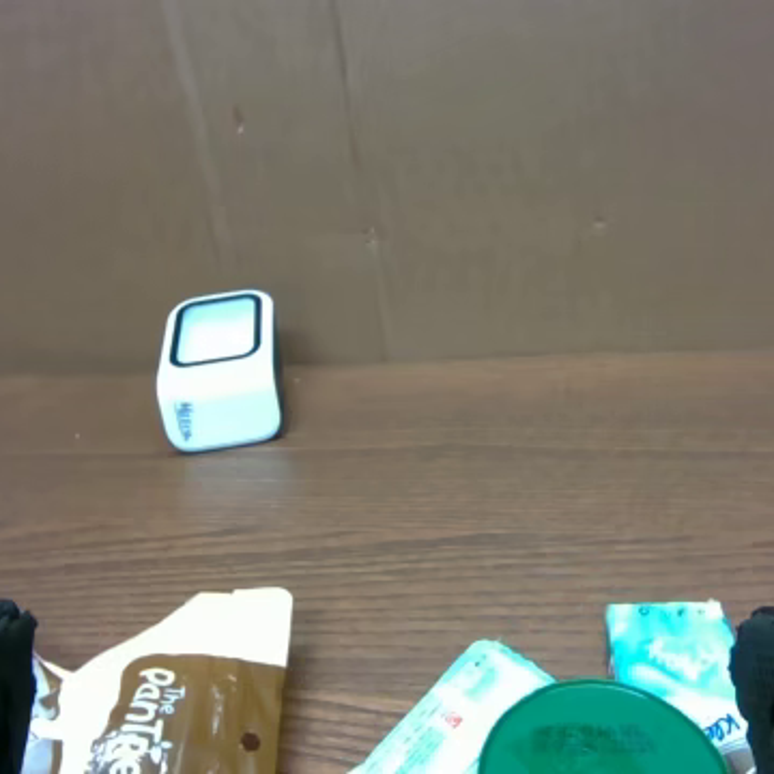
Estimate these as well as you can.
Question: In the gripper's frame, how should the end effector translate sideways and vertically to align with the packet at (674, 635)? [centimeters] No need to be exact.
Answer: right: 11 cm, then down: 14 cm

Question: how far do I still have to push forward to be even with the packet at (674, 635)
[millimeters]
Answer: around 146 mm

